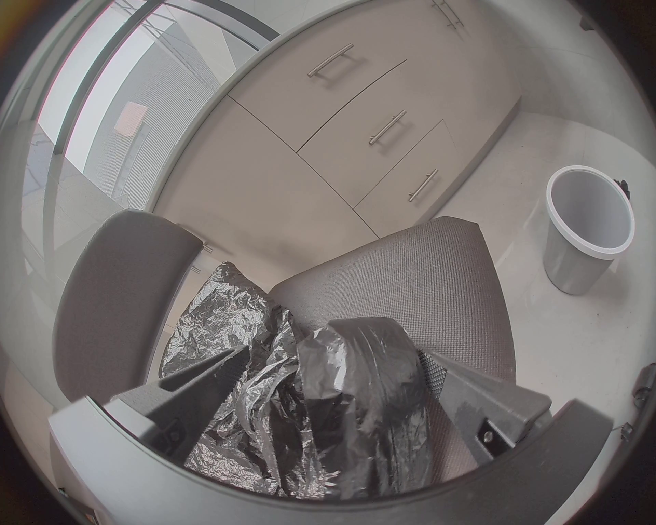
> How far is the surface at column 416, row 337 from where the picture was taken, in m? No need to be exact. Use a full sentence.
The camera sees the surface at column 416, row 337 at a depth of 0.12 m.
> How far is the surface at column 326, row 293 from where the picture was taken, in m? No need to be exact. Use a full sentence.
The camera sees the surface at column 326, row 293 at a depth of 0.22 m.
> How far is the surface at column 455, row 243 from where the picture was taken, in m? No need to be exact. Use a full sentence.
The camera sees the surface at column 455, row 243 at a depth of 0.13 m.
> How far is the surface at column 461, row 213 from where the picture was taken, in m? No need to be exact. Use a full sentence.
The camera sees the surface at column 461, row 213 at a depth of 0.59 m.
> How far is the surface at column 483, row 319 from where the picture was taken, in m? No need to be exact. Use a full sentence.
The camera sees the surface at column 483, row 319 at a depth of 0.09 m.
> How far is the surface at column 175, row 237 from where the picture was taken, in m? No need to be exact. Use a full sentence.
The camera sees the surface at column 175, row 237 at a depth of 0.25 m.
